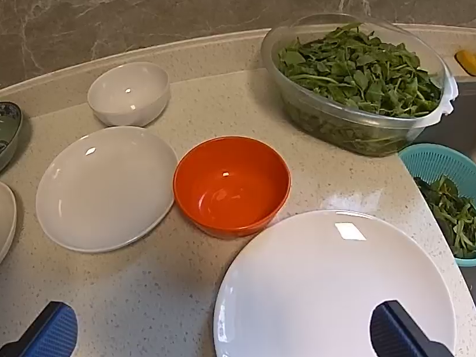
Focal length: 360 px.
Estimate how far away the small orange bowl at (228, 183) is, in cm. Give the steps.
Actual span ≈ 11.0 cm
Edges: (190, 150), (272, 218)
Apparent span = √((272 − 190)² + (218 − 150)²) = 107 px
Distance = focal length × actual span / apparent span = 360 × 11.0 / 107 = 37.0 cm
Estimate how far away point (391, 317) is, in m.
0.092
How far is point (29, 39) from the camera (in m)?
0.392
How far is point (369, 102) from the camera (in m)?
0.357
